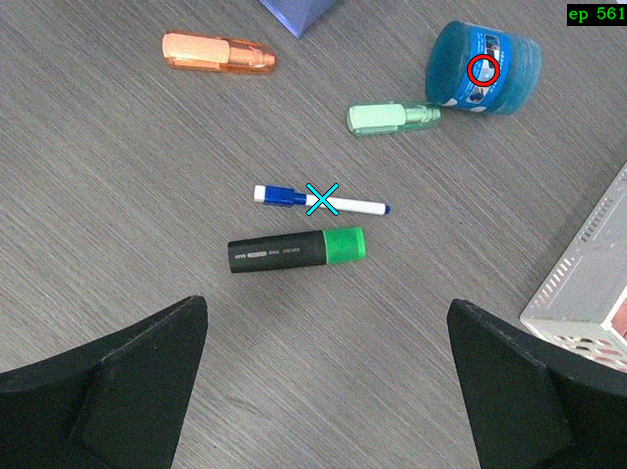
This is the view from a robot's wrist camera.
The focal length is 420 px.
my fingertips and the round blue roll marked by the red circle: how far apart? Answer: About 267 mm straight-line.
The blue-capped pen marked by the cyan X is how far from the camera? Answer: 336 mm from the camera.
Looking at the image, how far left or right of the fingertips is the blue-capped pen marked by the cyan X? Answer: About 7 mm left, I think.
